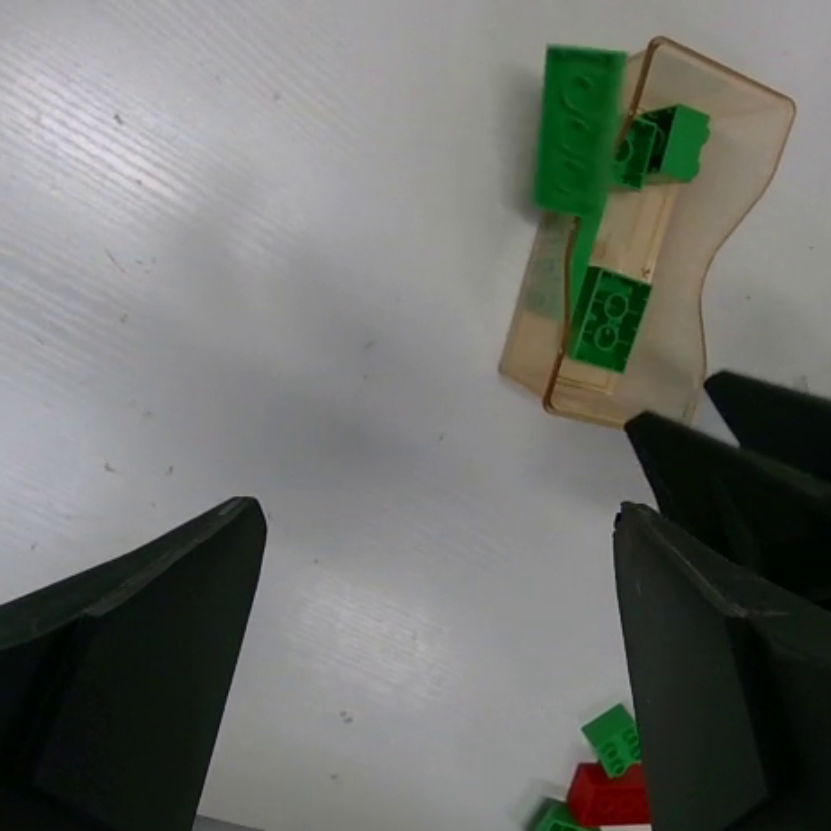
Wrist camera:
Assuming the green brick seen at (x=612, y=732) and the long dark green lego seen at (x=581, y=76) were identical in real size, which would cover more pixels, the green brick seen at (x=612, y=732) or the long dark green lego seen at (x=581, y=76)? the long dark green lego
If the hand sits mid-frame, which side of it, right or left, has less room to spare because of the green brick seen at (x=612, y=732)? right
